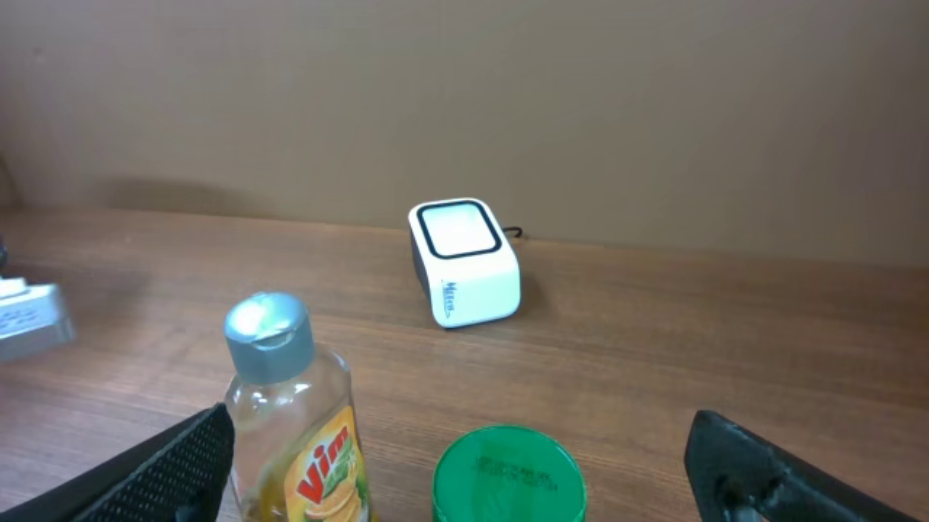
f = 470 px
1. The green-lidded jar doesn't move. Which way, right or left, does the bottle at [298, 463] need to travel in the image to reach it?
right
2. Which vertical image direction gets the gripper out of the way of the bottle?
up
